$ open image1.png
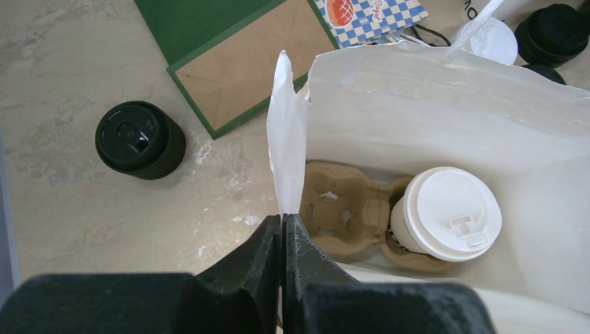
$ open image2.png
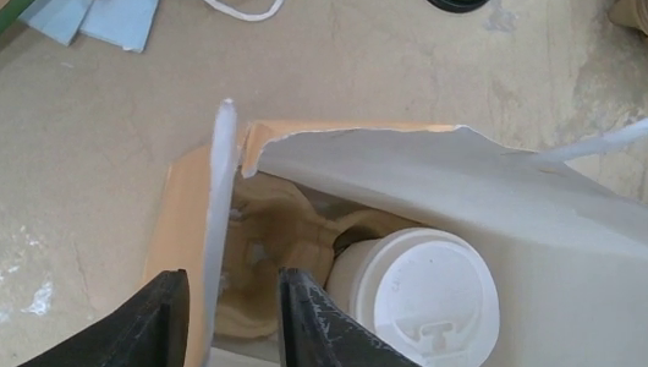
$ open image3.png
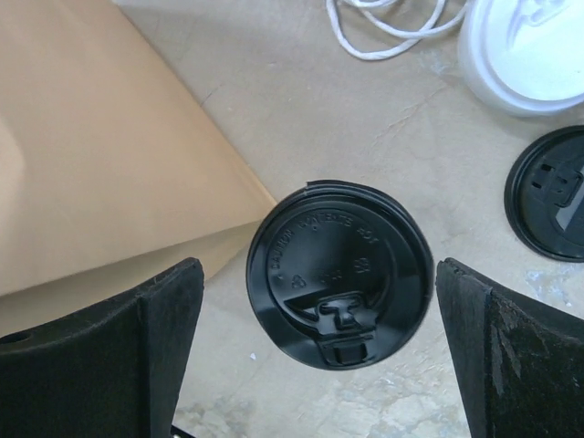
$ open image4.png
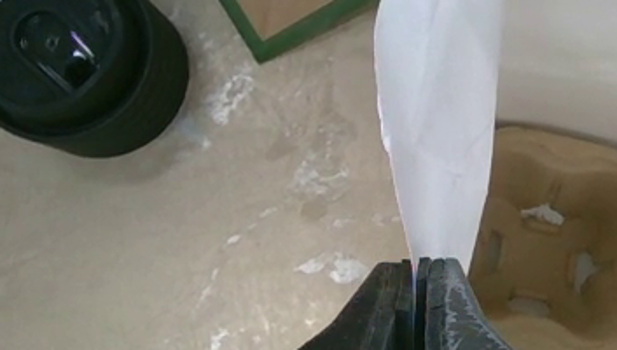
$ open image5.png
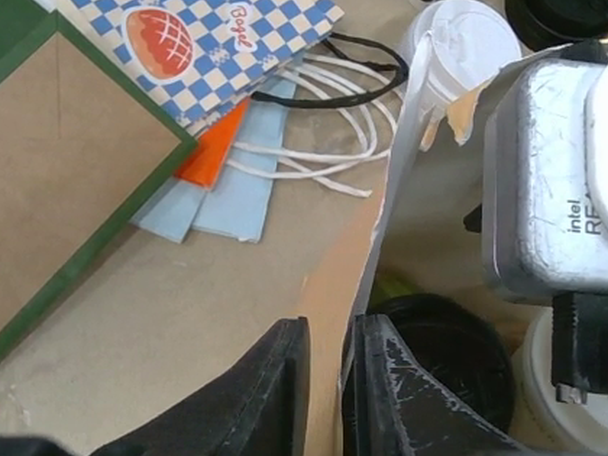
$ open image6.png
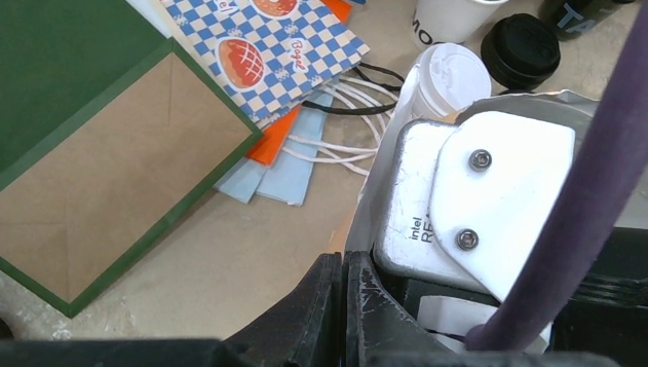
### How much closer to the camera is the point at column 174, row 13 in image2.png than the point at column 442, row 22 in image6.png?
7.6 cm

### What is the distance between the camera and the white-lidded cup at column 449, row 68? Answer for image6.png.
43.9 cm

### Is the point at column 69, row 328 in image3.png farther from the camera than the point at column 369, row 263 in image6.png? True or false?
False

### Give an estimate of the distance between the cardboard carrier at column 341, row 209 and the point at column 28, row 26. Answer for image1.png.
51.6 cm

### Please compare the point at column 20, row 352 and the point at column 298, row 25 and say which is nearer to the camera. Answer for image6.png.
The point at column 20, row 352

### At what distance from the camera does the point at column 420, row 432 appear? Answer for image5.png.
7.8 cm

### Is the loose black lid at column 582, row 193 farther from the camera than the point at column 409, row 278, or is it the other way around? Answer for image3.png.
The loose black lid at column 582, row 193

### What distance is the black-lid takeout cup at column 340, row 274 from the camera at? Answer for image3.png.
17.3 cm

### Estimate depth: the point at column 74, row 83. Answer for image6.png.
38.4 cm

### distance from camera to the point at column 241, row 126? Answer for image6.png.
38.1 cm

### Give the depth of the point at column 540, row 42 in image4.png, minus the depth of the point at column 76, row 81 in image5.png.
-12.0 cm

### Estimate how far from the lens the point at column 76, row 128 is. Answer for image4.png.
37.0 cm

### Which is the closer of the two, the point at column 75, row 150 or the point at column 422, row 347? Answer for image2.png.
The point at column 422, row 347

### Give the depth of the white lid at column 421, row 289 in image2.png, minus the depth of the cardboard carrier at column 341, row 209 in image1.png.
-11.4 cm

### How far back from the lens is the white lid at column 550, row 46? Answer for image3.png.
20.4 cm

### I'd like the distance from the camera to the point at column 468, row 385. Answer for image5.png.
30.2 cm

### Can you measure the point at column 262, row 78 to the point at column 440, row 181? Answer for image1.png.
24.9 cm

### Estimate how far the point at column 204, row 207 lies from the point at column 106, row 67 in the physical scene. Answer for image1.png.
24.7 cm

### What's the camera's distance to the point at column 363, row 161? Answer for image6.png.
44.0 cm

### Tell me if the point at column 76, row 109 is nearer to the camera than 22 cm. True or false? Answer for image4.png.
False

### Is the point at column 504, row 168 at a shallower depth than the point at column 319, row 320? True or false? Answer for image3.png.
False

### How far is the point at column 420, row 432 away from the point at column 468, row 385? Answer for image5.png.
23.9 cm

